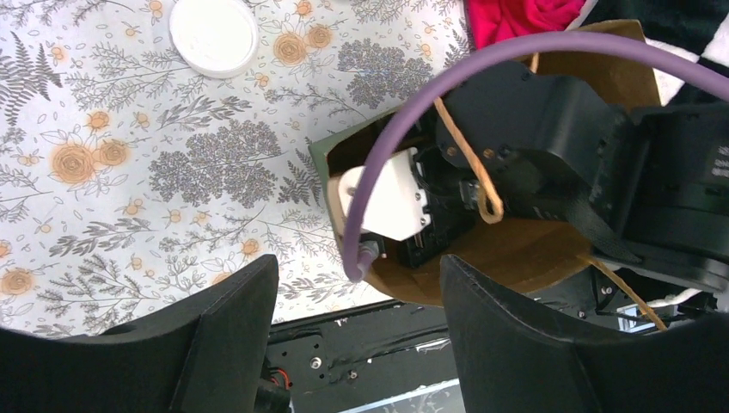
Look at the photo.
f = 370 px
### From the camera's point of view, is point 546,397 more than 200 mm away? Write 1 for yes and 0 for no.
0

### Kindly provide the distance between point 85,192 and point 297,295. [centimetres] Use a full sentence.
Taking depth into account, point 85,192 and point 297,295 are 27.0 cm apart.

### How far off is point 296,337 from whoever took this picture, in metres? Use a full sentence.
From where the picture was taken, point 296,337 is about 0.465 m away.

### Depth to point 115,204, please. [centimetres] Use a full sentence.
In this image, the depth of point 115,204 is roughly 42.1 cm.

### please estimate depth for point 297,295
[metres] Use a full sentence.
Seen from the camera, point 297,295 lies at a depth of 0.468 m.

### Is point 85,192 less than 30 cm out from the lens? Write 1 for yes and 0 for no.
0

